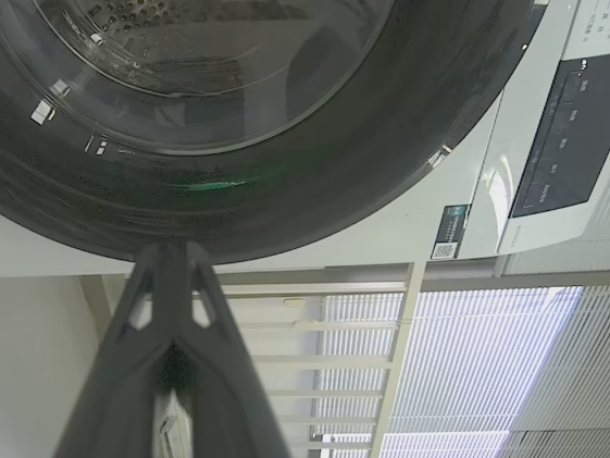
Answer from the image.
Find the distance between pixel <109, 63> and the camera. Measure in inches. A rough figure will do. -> Somewhere near 18 in.
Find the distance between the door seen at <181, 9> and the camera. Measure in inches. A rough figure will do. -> Somewhere near 17 in.
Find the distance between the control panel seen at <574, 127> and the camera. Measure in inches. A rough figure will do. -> Somewhere near 22 in.
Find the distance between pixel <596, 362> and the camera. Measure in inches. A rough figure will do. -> Somewhere near 91 in.
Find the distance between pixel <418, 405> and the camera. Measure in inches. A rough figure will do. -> Somewhere near 94 in.
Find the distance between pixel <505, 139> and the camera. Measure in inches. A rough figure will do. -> Somewhere near 22 in.
